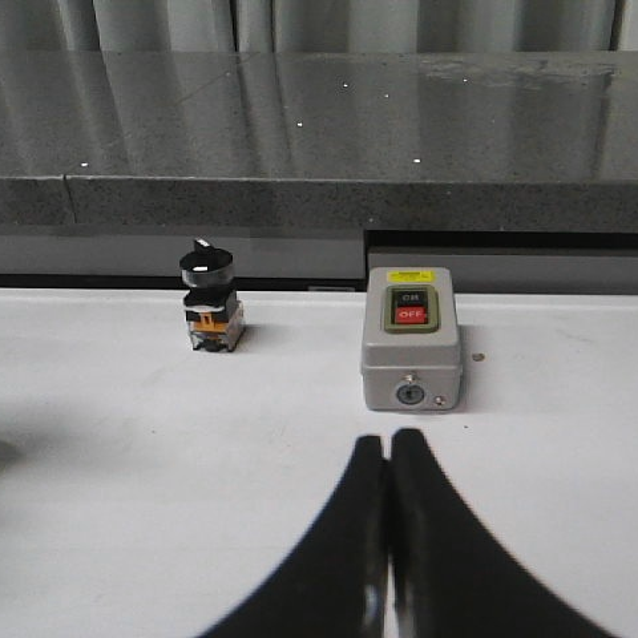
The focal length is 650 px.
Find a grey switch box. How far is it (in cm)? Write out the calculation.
Position in the image: (412, 338)
Endpoints: (362, 339), (461, 339)
Apparent span = 461 - 362 = 99 px
Real span: about 5.7 cm
Distance = focal length * real span / apparent span = 650 * 5.7 / 99 = 37.4 cm
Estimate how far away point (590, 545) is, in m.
0.307
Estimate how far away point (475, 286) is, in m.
0.527
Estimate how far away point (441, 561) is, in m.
0.073
